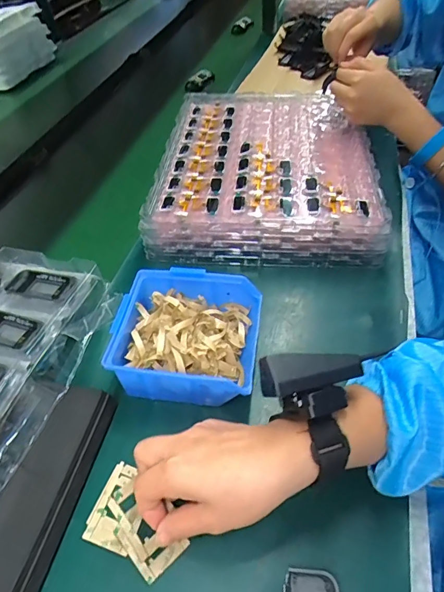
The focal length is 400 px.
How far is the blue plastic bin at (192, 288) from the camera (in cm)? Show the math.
Edge pixels: (103, 354), (256, 354)
True size ≈ 15.8 cm
Size in the image = 256 - 103 = 153 px
Depth = focal length · true size / size in the image = 400 · 15.8 / 153 = 41.3 cm
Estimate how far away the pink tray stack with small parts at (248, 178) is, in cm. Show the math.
Edge pixels: (139, 213), (391, 213)
True size ≈ 40.6 cm
Size in the image = 391 - 139 = 252 px
Depth = focal length · true size / size in the image = 400 · 40.6 / 252 = 64.4 cm
